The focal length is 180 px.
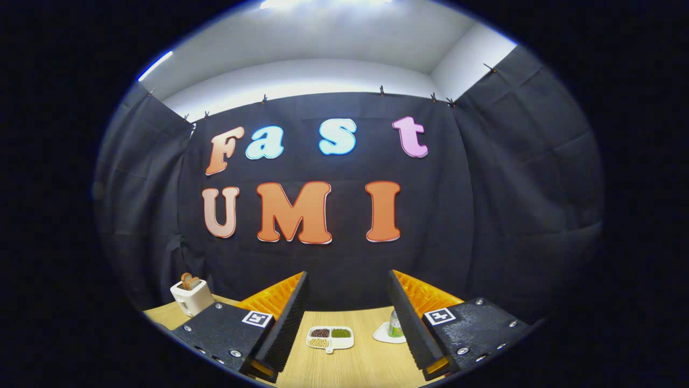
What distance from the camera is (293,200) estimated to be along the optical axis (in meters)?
0.790

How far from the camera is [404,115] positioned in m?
0.875

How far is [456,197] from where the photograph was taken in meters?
0.790

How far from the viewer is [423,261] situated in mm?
785

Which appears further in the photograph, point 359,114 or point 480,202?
point 359,114

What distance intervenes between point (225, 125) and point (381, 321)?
1510 mm

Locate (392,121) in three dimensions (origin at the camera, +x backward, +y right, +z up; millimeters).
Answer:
(-865, 236, 503)

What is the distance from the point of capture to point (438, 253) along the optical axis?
0.774 metres

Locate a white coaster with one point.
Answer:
(388, 334)

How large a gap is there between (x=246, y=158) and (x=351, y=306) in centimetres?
104.4

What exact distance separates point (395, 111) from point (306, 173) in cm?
65.5

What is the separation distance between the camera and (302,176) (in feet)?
2.646

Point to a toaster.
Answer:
(191, 295)

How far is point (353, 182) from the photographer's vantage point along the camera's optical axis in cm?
80.7

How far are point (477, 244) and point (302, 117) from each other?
1255 millimetres

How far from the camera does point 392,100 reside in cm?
89.7

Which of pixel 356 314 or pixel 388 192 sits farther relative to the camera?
pixel 388 192

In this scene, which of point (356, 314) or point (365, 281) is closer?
point (356, 314)

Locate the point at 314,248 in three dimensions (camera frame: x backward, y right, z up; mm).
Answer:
(-767, -158, -246)
